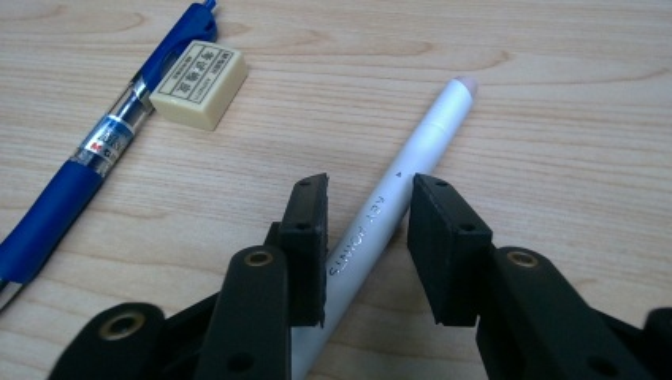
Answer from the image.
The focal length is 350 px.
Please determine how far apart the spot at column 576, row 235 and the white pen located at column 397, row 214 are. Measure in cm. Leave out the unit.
6.0
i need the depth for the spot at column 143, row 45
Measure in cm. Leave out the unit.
15.3
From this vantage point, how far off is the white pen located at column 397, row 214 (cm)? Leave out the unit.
10.7
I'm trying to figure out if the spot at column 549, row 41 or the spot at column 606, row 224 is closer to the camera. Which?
spot at column 606, row 224
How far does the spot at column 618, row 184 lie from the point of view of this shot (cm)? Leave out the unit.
11.9
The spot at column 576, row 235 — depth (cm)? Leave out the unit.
11.1
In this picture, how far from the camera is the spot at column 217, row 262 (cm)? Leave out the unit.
10.7
